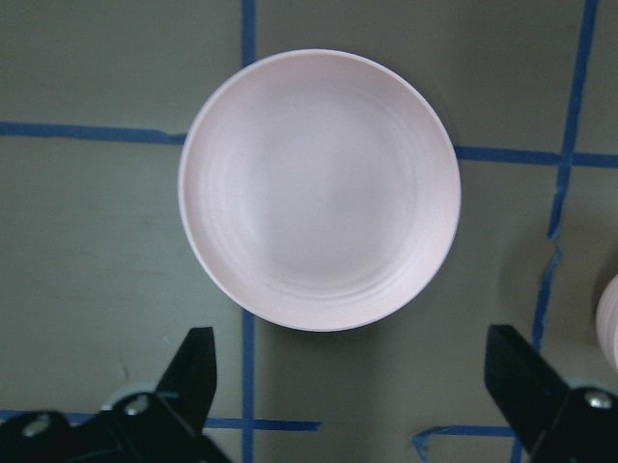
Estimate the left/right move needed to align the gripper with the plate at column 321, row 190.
1.3 centimetres left
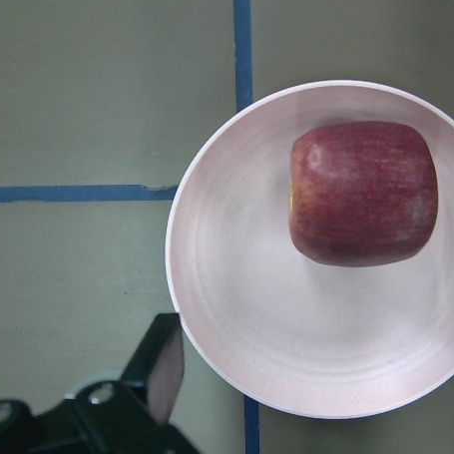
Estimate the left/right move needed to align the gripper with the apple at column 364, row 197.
2.0 centimetres right
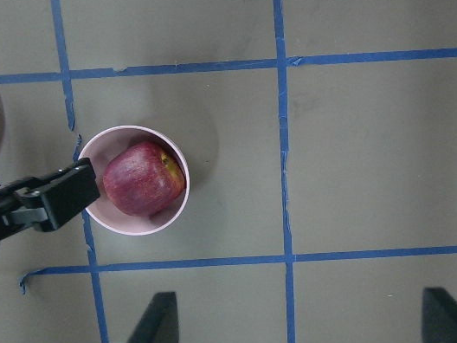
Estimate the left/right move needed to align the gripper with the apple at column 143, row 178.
14.3 centimetres left
